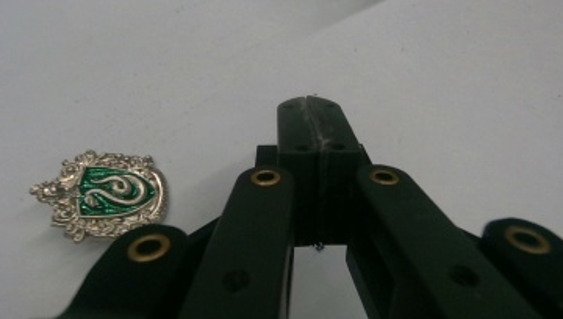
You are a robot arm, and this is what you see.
Q: Can you tell if the surface at (x=69, y=230) is closer to the camera than the surface at (x=44, y=155)?
A: Yes
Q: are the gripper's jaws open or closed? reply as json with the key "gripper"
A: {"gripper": "closed"}
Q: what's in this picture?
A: a dark robot gripper reaches over a pale surface, with an ornate silver and green crest with a snake-like curl lying to its left.
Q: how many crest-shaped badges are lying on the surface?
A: there is one crest-shaped badge.
Q: I'd like the distance from the camera to the surface at (x=83, y=238). Round it.
A: 11cm
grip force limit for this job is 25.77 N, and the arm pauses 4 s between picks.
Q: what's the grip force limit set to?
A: 25.77 N
Q: Which one's further back, the small silver crest badge near (x=102, y=194) or the surface at (x=158, y=69)?
A: The surface at (x=158, y=69)
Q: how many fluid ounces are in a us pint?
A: there are 16 us fluid ounces in a us pint.
